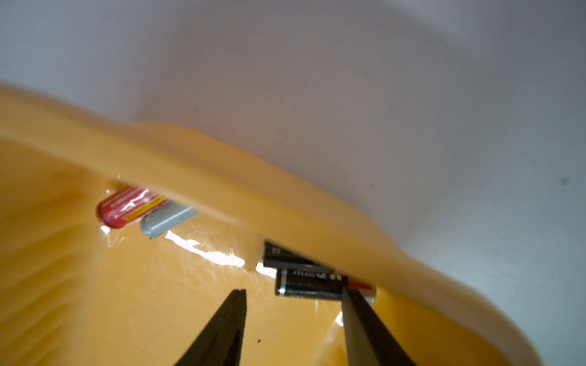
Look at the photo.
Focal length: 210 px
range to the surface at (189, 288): 4.3 inches
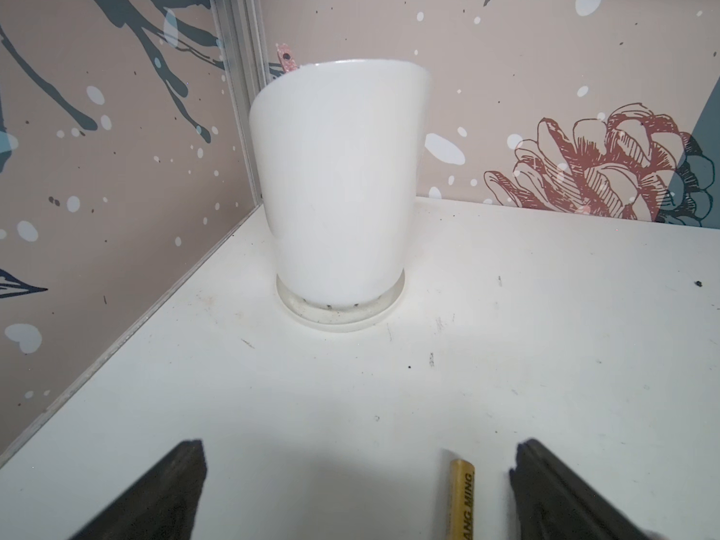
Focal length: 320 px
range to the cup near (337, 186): 7.9 inches
